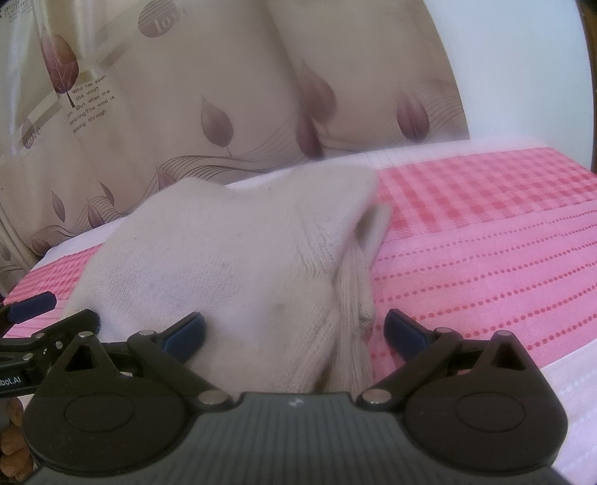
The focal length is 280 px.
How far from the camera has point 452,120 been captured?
0.375m

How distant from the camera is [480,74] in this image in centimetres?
31.8

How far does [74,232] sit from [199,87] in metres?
0.522

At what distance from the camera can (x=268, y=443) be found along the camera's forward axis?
0.145 ft

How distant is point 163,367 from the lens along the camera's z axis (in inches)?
2.63

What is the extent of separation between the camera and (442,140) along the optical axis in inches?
15.60

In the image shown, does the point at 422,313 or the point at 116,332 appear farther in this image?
the point at 422,313

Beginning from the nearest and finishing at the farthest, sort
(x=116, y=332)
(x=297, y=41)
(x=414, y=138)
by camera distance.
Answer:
(x=116, y=332) → (x=297, y=41) → (x=414, y=138)

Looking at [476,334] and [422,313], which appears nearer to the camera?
[476,334]

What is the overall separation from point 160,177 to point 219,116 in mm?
168

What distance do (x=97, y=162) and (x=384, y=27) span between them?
22.28 inches

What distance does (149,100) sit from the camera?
1.257ft

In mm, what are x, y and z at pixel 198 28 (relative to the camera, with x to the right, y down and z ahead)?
(-160, -354, 310)

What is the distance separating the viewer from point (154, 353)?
0.237ft

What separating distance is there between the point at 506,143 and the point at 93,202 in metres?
0.838

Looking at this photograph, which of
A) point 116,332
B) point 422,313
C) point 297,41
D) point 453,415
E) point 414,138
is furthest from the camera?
point 414,138

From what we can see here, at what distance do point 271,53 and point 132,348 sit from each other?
1.396ft

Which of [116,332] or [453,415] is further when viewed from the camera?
[116,332]

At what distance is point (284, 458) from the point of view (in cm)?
4.1

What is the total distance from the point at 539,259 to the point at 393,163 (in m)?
0.243

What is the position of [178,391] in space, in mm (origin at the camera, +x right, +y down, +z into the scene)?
(-31, 35, 59)

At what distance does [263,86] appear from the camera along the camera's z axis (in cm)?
37.4

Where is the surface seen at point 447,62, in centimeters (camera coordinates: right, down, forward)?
(22.8, -29.5, 31.2)
